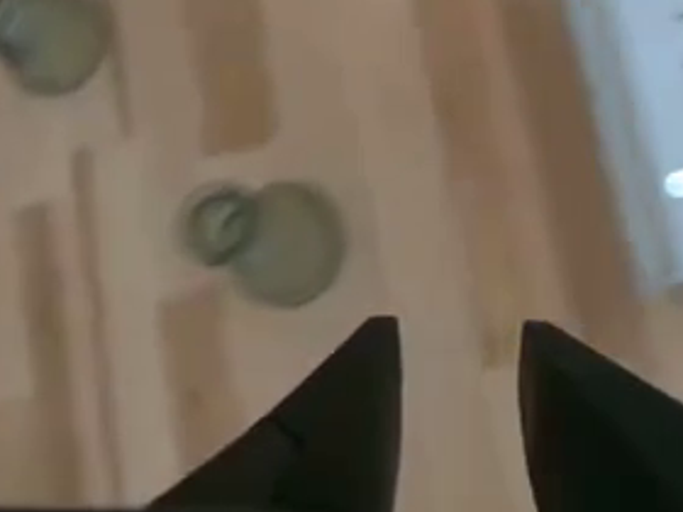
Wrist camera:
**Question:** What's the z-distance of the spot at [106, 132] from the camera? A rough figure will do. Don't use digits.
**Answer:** Nineteen inches

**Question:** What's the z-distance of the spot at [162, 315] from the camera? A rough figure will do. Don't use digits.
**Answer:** Eighteen inches

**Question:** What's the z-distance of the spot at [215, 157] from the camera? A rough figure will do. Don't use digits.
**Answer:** Eighteen inches

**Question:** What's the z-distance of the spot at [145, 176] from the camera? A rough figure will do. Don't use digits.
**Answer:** Nineteen inches

